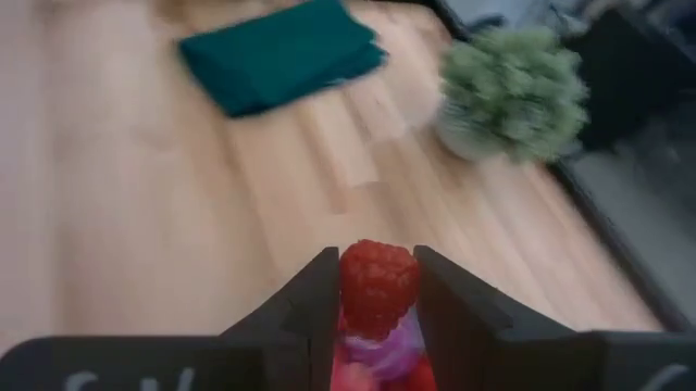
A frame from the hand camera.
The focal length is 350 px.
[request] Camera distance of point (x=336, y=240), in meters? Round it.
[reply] 0.31
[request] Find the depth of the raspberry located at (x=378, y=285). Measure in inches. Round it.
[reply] 4
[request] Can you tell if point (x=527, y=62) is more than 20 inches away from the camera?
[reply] No
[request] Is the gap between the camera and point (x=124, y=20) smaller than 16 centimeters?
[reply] No
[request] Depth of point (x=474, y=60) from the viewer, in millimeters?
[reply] 338
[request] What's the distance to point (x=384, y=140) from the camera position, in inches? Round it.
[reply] 15
